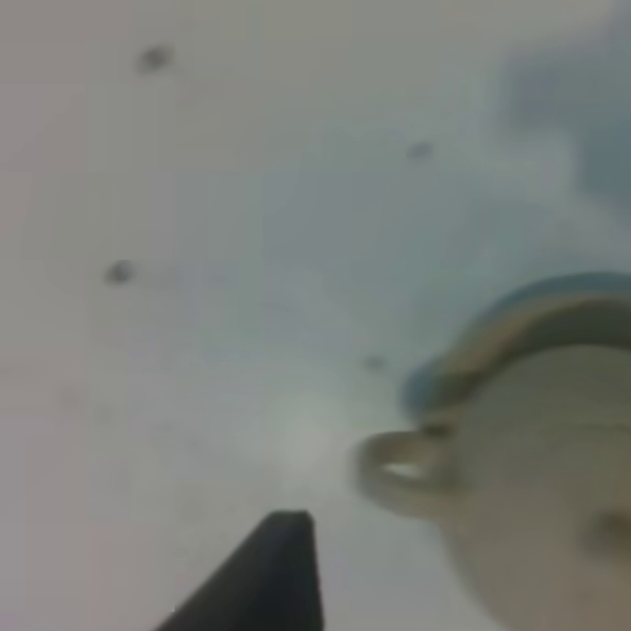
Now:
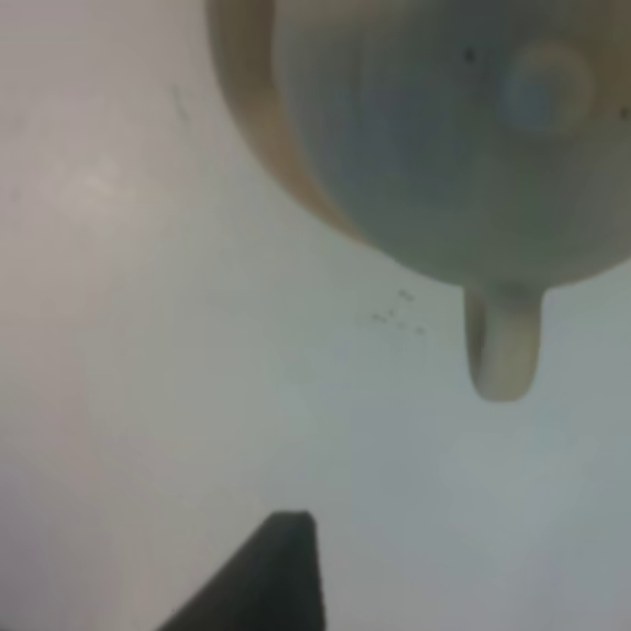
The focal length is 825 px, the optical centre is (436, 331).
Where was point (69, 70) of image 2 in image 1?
[330, 523]
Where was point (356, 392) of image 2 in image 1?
out of view
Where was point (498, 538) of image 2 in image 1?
out of view
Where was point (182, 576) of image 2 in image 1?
out of view
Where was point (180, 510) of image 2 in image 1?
out of view
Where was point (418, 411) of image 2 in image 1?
out of view
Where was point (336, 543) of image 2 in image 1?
out of view
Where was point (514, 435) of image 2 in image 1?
out of view
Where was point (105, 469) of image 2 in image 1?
out of view
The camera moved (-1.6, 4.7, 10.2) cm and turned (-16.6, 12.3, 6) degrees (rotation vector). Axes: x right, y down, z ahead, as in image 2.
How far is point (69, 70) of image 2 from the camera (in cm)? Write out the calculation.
Match in image 1: (330, 523)
Lens distortion: small
Without the rotation = (330, 523) rotated by (16.6, -12.3, -6) degrees = (156, 303)
Disparity in y = 303 − 70 = 233 px
Pixels from centre = 303 − 331 = -28 px
Depth = (focal length × move down − pixels from centre × move ahead) ÷ disparity = (825 × 4.7 − (-28) × 10.2) ÷ 233 = (3877.5 − (-285.6)) ÷ 233 = 4163.1 ÷ 233 = 17.9 cm
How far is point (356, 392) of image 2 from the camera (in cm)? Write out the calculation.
Match in image 1: out of view, so can't triangulate
Depth by eye ≈ 23.2 cm
